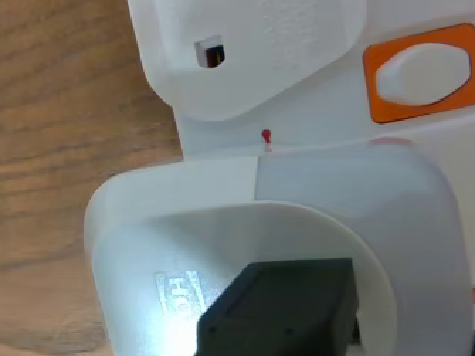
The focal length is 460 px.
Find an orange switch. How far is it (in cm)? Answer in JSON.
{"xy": [397, 58], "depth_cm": 8.8}
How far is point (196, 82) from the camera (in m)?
0.101
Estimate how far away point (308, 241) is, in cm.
6.9
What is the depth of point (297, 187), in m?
0.072
